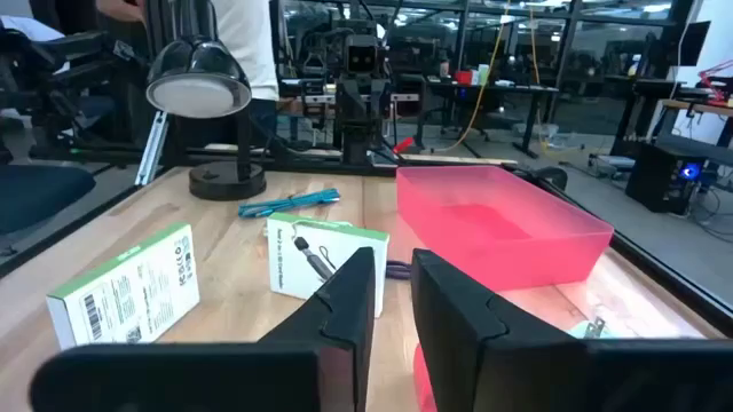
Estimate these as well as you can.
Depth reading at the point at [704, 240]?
2.50 meters.

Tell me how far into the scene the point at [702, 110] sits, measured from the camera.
2.87 meters.

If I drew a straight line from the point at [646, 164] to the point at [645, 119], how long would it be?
0.82 meters.

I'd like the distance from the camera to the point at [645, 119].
3.62 meters.

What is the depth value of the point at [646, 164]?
3.10 meters.

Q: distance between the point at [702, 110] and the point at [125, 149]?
3.81 meters.

